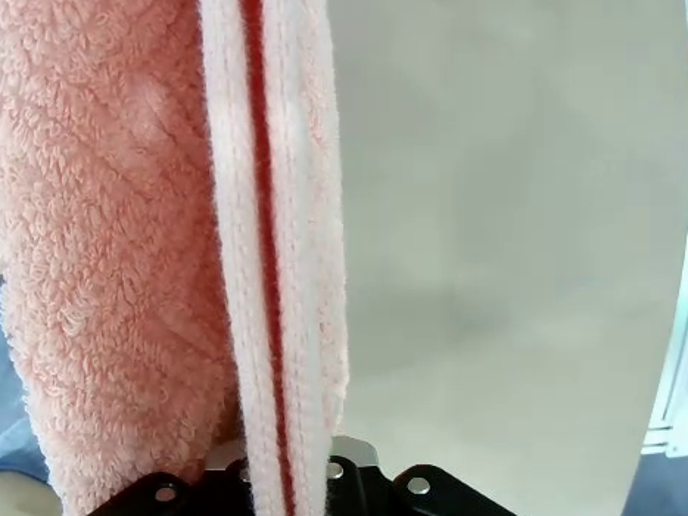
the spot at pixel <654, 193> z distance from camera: 468 mm
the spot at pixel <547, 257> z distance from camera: 492 mm
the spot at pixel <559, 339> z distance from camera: 513 mm
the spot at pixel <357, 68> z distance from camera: 459 mm
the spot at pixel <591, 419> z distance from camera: 535 mm
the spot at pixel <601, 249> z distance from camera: 487 mm
